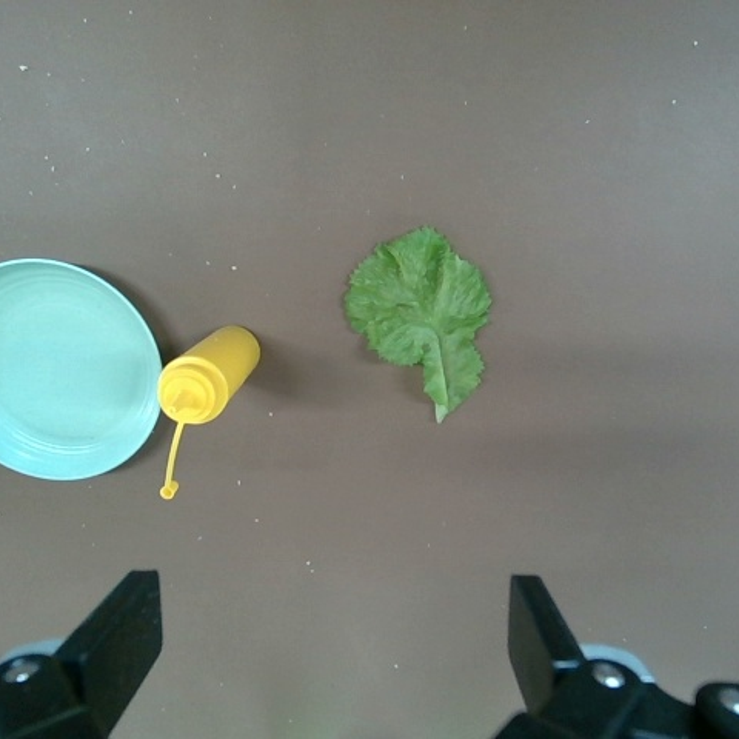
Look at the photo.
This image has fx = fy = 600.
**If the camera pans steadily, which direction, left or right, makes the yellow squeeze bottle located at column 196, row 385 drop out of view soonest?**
right

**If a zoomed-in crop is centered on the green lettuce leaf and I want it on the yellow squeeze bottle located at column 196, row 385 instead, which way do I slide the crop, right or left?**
left

